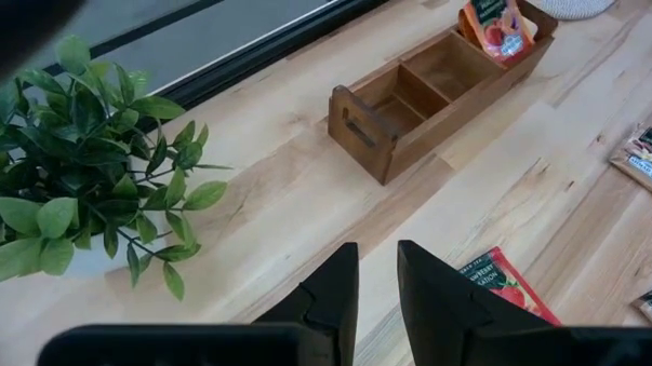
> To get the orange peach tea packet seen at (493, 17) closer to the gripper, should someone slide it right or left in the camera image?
left
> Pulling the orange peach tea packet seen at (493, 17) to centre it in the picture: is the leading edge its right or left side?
left
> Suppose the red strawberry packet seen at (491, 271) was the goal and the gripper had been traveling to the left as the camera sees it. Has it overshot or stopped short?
overshot
